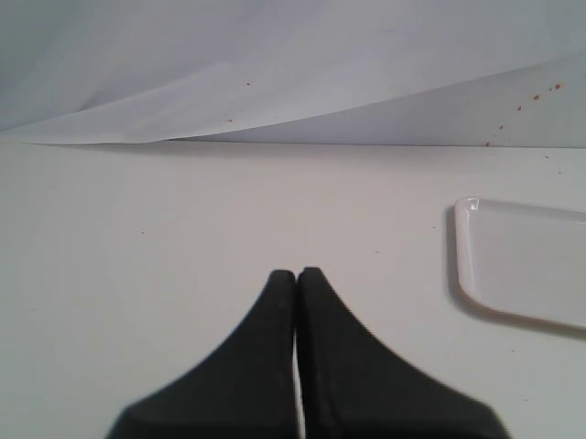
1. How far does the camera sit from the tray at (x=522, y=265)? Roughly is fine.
43 centimeters from the camera.
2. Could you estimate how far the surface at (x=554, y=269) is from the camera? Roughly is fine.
About 43 centimeters from the camera.
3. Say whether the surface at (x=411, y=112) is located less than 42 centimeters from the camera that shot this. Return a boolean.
false
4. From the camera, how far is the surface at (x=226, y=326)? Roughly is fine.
37 centimeters.
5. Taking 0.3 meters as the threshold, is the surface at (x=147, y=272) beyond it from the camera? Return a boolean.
true
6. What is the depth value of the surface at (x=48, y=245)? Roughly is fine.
Its depth is about 46 centimeters.
